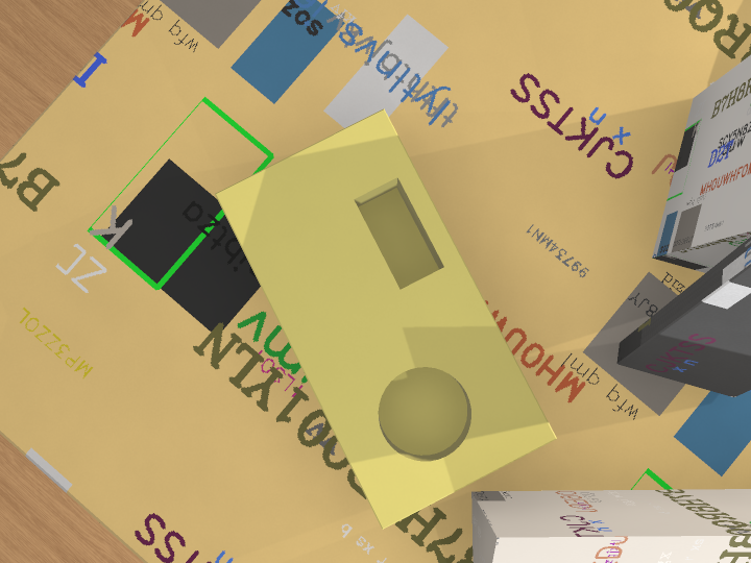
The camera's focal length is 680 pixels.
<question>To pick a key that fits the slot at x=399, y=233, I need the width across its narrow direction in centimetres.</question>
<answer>2 cm.</answer>
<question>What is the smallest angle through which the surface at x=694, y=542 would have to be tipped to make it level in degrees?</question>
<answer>44 degrees.</answer>
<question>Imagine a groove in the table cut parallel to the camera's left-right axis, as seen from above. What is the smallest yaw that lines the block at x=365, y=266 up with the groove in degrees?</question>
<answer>63 degrees.</answer>
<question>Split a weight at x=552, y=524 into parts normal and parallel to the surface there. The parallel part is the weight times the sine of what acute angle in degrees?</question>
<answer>90 degrees.</answer>
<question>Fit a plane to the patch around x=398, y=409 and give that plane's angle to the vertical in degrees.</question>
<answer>90 degrees.</answer>
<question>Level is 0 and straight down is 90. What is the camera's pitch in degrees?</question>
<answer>86 degrees.</answer>
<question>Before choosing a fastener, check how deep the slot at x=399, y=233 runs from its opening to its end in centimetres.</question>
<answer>2 cm.</answer>
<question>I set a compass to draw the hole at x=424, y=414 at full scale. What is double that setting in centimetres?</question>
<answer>3 cm.</answer>
